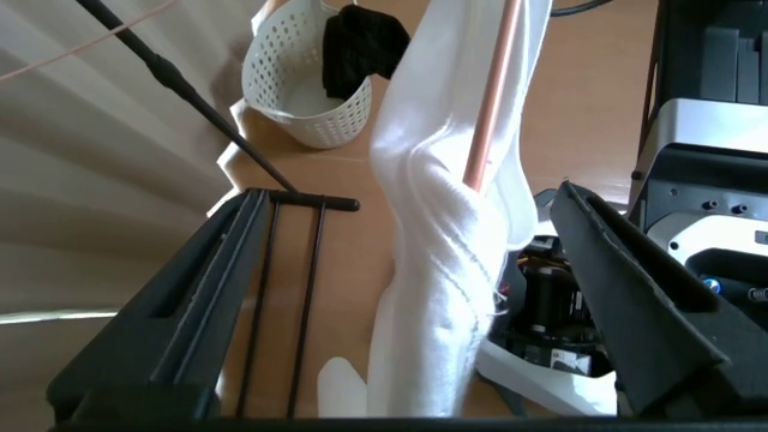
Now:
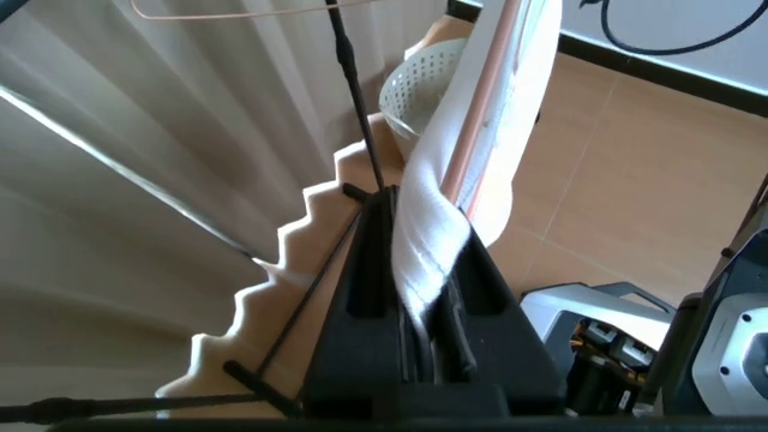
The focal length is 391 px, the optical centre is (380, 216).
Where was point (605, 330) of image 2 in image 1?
[543, 240]
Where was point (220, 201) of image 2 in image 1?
[107, 278]
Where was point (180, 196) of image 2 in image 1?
[50, 300]
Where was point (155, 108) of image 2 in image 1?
out of view
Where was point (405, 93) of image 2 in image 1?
[270, 70]
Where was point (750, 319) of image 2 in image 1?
[677, 247]
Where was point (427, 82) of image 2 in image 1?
[289, 50]
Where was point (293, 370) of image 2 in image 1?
[272, 396]
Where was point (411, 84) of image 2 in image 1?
[272, 59]
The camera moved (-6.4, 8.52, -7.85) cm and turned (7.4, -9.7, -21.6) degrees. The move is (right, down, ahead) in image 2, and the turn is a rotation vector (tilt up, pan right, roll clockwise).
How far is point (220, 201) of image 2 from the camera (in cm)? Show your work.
Match in image 1: (107, 278)
Lens distortion: small
Corrected for the turn = (107, 278) rotated by (-7.4, 9.7, 21.6) degrees = (180, 236)
Disparity in x = 180 - 220 = -40 px
Pixels from centre = 180 - 380 = -200 px
Depth = (focal length · move right - pixels from centre · move ahead) / disparity = (391 · (-6.4) - (-200) · (-7.85)) / (-40) = (-2502.4 - 1570) / (-40) = -4072.4 / (-40) = 101.8 cm
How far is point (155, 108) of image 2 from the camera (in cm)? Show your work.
Match in image 1: out of view, so can't triangulate
Depth ≈ 72.2 cm
